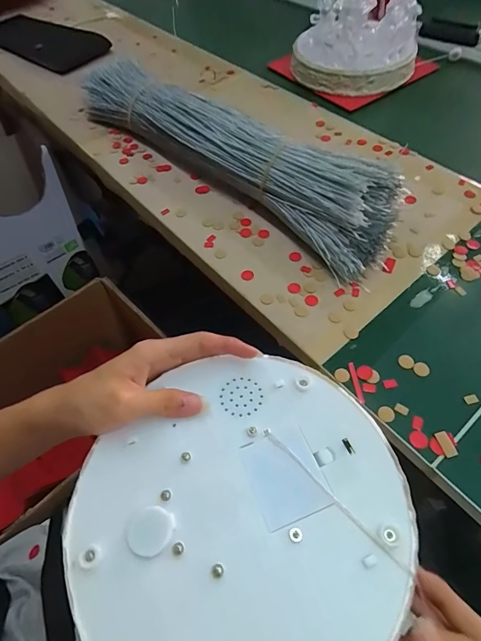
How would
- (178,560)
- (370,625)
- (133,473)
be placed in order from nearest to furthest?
(370,625), (178,560), (133,473)

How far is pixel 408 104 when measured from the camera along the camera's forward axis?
0.625 m

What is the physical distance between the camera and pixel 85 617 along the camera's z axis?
0.200 meters

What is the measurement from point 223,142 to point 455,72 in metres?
0.505

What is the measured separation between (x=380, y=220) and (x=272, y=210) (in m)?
0.123

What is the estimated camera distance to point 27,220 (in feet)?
2.455

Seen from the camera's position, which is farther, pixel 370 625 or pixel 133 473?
pixel 133 473

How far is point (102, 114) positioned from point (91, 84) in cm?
7.8

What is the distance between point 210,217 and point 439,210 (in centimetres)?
28.1

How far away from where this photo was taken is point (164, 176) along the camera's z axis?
509mm

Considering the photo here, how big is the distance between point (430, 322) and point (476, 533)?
606 mm

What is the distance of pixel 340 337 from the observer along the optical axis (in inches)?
13.94

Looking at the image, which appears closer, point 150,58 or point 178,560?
point 178,560

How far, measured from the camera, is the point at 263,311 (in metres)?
0.377

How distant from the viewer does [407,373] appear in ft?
1.086

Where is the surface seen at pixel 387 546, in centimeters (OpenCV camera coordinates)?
(8.6, 13.2, 21.1)

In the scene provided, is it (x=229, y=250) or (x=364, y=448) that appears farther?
(x=229, y=250)

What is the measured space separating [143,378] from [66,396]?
0.057 meters

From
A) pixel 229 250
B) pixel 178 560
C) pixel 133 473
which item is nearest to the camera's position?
pixel 178 560

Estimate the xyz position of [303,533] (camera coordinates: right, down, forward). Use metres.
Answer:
(0.038, 0.129, 0.219)

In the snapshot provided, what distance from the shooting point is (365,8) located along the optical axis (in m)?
0.526

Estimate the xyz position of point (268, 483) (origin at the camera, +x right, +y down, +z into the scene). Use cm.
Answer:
(1.9, 10.8, 23.9)

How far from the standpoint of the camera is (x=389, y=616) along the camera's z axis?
0.193 m
